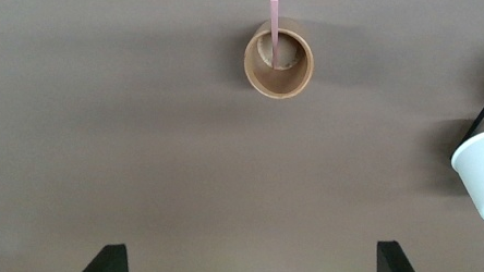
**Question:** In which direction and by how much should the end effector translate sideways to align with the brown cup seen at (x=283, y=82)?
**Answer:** 16mm to the right

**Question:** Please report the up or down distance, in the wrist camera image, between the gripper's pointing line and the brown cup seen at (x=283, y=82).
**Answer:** 33mm up

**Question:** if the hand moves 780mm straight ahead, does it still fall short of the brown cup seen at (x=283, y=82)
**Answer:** No

